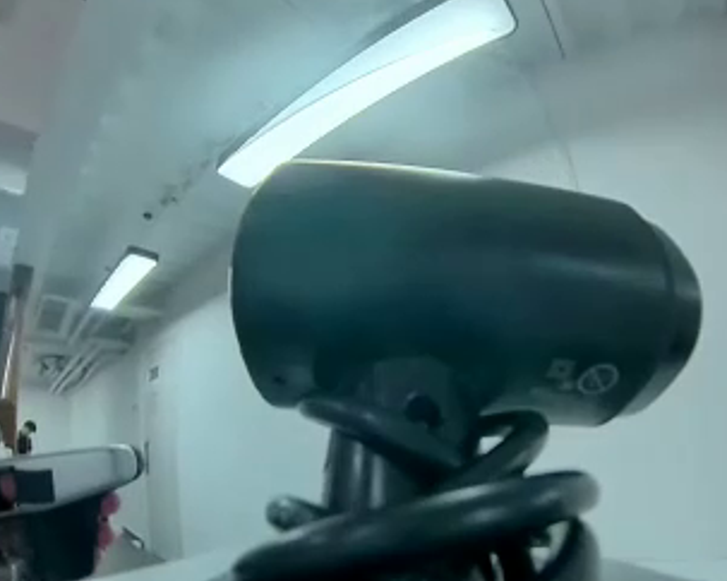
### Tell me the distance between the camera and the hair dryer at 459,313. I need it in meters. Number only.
0.1

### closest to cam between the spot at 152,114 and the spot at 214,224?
spot at 152,114

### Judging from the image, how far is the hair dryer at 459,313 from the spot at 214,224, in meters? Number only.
2.8

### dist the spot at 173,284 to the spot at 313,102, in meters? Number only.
2.9

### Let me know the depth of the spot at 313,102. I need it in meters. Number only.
1.2

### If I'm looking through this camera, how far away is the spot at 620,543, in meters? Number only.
0.7

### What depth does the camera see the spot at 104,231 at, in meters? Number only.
2.5

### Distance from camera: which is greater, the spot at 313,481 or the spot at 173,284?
spot at 173,284

